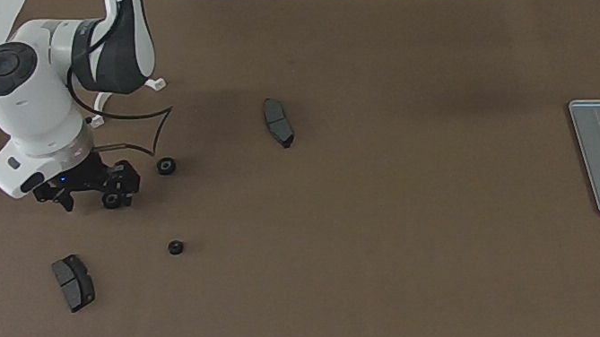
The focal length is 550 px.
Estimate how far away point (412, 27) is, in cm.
119.5
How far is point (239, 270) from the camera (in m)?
0.873
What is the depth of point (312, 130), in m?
1.030
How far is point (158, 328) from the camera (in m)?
0.821
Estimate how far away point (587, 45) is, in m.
1.163
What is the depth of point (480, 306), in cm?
84.6
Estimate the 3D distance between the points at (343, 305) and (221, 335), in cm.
18.4
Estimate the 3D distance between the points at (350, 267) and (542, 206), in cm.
34.7
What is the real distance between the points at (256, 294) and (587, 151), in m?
0.629
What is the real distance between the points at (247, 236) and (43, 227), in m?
0.337
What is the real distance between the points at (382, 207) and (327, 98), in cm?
25.1
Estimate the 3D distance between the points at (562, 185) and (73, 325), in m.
0.819
